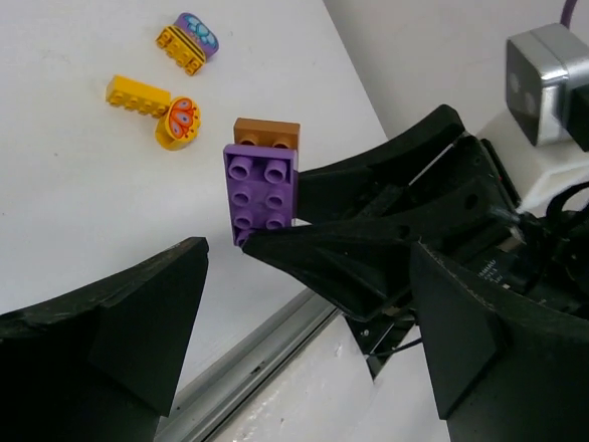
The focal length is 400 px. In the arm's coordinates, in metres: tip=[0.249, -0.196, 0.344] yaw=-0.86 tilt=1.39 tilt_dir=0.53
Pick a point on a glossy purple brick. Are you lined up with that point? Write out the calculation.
Glossy purple brick: pixel (259, 173)
Where the gripper would land if lowered straight down: (76, 328)
Offset right in the image: about -0.005 m (measured parallel to the ground, though from here the point appears right of the landing spot)
Offset up in the image: about 0.042 m
Image right, in the arm's axes = (cos(yaw), sin(yaw)) = (cos(-0.86), sin(-0.86)) = (0.652, -0.758)
Image up, in the arm's axes = (-sin(yaw), cos(yaw)) = (0.758, 0.652)
Move = offset right * image right + offset up * image up = -0.005 * (0.652, -0.758) + 0.042 * (0.758, 0.652) = (0.029, 0.031) m
Target = tip + move = (0.249, -0.196) + (0.029, 0.031) = (0.278, -0.165) m
Distance to move = sqrt(0.029^2 + 0.031^2) = 0.042 m
Lined up (within 0.02 m)? 0.042 >= 0.02, so no
